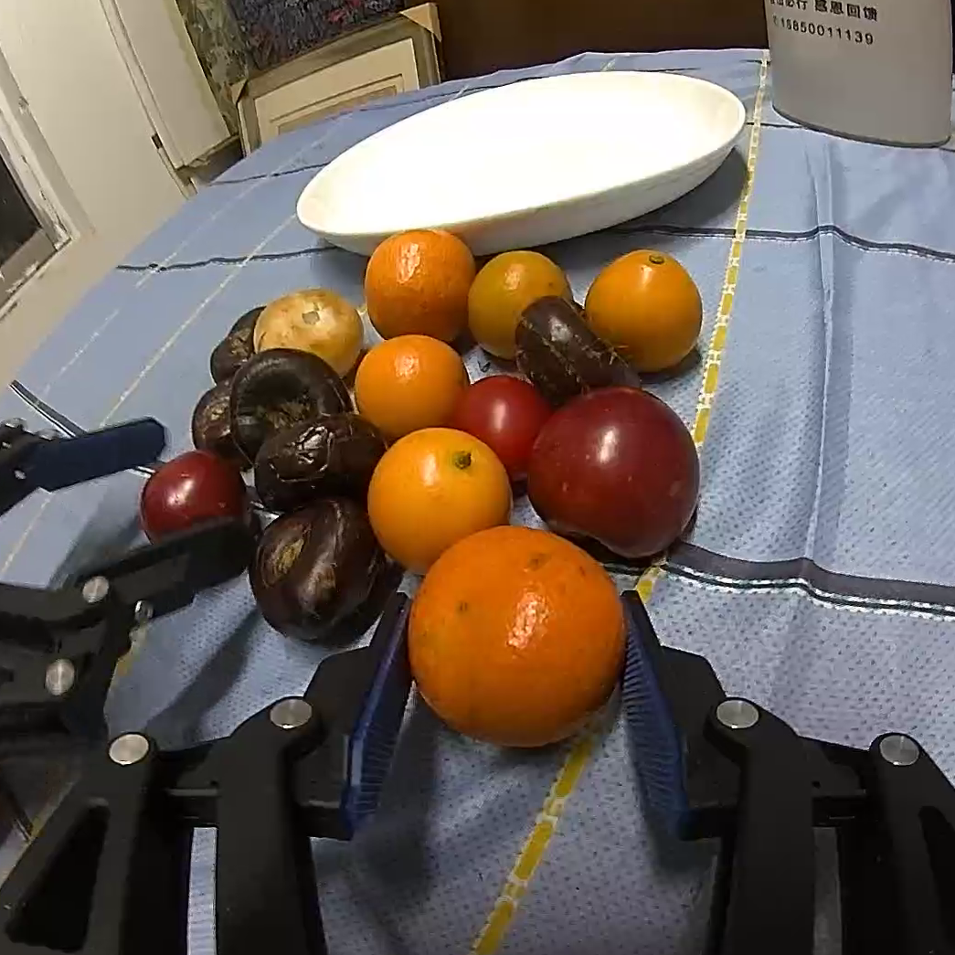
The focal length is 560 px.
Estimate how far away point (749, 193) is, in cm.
24.2
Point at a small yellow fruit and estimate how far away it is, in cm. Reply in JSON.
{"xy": [312, 319], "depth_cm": 19.6}
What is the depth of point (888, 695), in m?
0.097
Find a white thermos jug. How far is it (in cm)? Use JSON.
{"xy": [830, 76], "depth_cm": 25.1}
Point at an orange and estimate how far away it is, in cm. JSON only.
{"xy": [514, 636], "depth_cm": 9.5}
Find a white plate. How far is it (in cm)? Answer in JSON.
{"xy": [530, 162], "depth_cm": 30.8}
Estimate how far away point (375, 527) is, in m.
0.138
